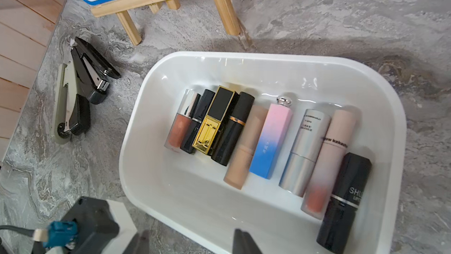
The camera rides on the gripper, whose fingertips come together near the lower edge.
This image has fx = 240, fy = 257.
**Question:** How far ahead of your fingertips is the stapler @ column 86, row 74, counting only the way the gripper faces? I need it in centimeters.
**Answer:** 35.1

**Question:** Sideways adjustment for the stapler @ column 86, row 74? I need it in centimeters.
**Answer:** left by 19.7

